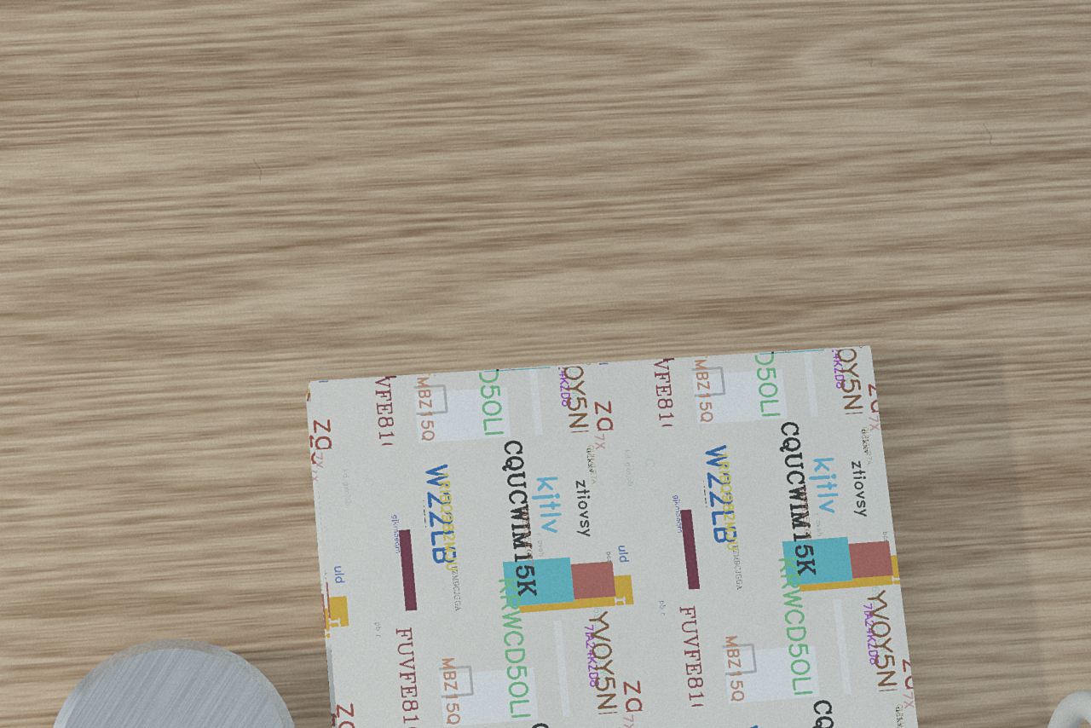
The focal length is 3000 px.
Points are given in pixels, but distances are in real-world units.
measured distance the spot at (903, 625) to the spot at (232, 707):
0.239m
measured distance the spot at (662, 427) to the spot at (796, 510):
0.056m
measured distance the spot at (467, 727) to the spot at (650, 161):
0.228m
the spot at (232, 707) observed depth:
1.017m
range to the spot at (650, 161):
1.120m
